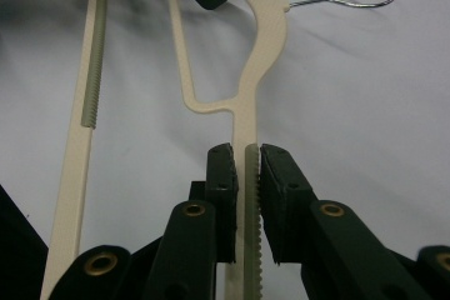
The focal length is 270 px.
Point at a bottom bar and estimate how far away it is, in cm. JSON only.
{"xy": [83, 136], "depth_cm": 11.3}
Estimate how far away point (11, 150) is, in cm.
18.2
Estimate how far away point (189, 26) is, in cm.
21.3
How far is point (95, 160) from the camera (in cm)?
17.4
